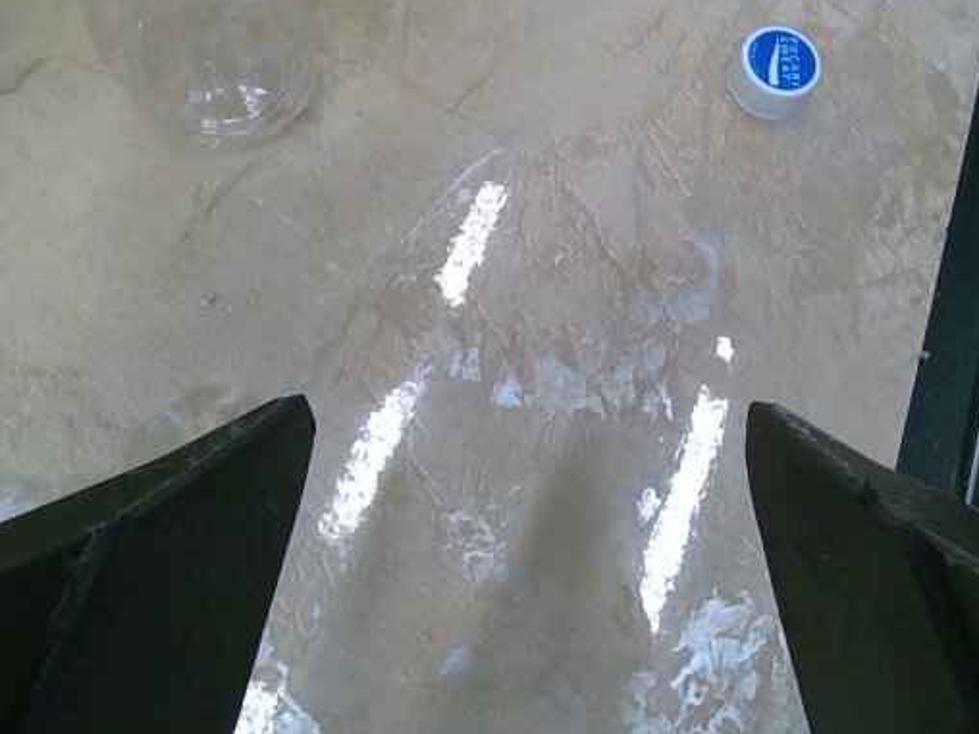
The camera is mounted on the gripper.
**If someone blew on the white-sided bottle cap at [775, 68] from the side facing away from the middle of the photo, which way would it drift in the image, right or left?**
Left

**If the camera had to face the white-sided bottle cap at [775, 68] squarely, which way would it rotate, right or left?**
Right

